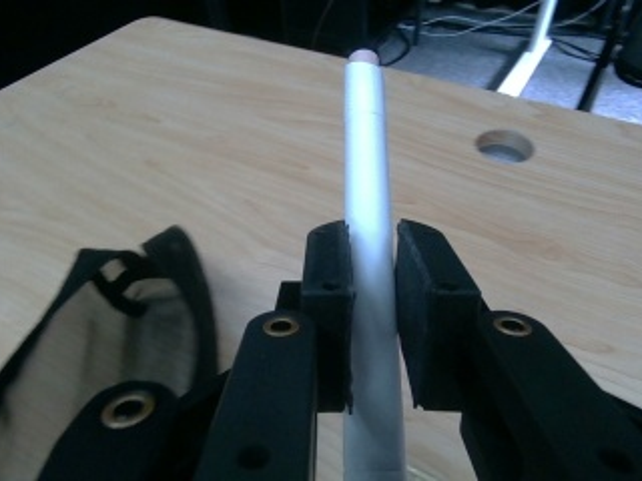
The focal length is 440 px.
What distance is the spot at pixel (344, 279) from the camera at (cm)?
That's 8.2 cm.
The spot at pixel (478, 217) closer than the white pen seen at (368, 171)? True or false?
false
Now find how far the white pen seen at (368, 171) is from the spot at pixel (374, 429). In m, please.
approx 0.066 m
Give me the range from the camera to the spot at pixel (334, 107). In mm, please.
Maybe 442 mm.
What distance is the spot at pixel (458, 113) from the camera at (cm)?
42.1 cm.
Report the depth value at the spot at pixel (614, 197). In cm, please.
It's about 33.1 cm away.
